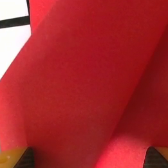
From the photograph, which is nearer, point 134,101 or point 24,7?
point 134,101

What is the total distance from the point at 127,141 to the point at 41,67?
0.041m

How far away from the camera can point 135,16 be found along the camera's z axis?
0.075 metres

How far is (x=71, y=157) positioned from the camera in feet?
0.318

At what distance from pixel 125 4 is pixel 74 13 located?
1.6cm

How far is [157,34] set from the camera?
0.076 m

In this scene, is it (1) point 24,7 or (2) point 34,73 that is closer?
(2) point 34,73

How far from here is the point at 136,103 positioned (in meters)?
0.088

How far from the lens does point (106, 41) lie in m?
0.080

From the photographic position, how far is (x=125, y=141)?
0.094 meters

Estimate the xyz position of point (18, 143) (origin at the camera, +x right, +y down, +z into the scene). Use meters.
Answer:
(-0.025, 0.023, 0.099)

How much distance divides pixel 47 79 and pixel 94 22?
1.03 inches

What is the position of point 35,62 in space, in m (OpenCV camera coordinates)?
(-0.017, -0.007, 0.089)

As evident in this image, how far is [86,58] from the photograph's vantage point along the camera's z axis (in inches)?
3.28

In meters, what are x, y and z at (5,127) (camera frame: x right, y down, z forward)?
(-0.030, 0.016, 0.099)

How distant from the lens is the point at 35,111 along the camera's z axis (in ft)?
0.307

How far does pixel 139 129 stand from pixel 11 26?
7.6 cm

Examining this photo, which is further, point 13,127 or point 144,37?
point 13,127

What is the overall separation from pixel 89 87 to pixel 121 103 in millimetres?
12

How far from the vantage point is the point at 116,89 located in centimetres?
8.5
